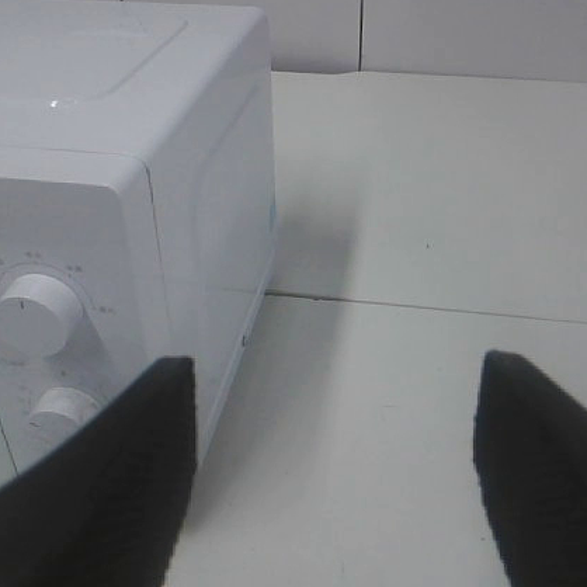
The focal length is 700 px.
Q: With pixel columns counted from the left edge, is the microwave @ (82,211)'s column minus the centre column negative or positive?
1. negative
2. positive
A: 1
Q: Rotating the image by a half turn, which half holds the microwave @ (82,211), right or left?
1. left
2. right
A: 2
Q: Which side of the gripper, left or right, faces toward the timer knob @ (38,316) in the camera image?
1. right
2. left
A: 2
